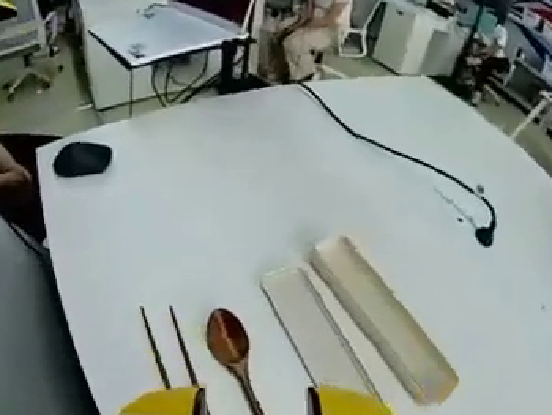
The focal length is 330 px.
How far away does the flat tray near (x=311, y=329) sit from the point where this was shot?
1: 731 millimeters
2: 157 millimeters
3: 1580 millimeters
4: 339 millimeters
Answer: 4
What distance separates the wooden spoon near (x=240, y=352) from the camera?
1: 204 millimeters
2: 298 millimeters
Answer: 2
Of the dark mouse near (x=82, y=158) and the raised beige lid near (x=387, y=319), which sits deeper in the scene?
1: the raised beige lid
2: the dark mouse
Answer: 2
Of the spot at (x=136, y=74) and the white table near (x=201, y=212), which lies nearer to the camera?
1: the spot at (x=136, y=74)
2: the white table near (x=201, y=212)
Answer: 2
Measure the straight-line distance from the dark mouse near (x=82, y=158) to the raised beige lid near (x=387, y=319).
1: 1940 millimeters
2: 475 millimeters
3: 3923 millimeters
4: 960 millimeters
Answer: 2
Report the depth value at the spot at (x=190, y=396).
1: 90 millimeters
2: 160 millimeters
3: 51 millimeters
4: 282 millimeters
Answer: 1
Compute the depth of the spot at (x=461, y=7) in camera coordinates.
1: 25258 millimeters
2: 3228 millimeters
3: 12722 millimeters
4: 6408 millimeters
Answer: 2
Is the spot at (x=484, y=76) nearer than 7000 millimeters to the camera or not?
1: Yes
2: No
Answer: 1
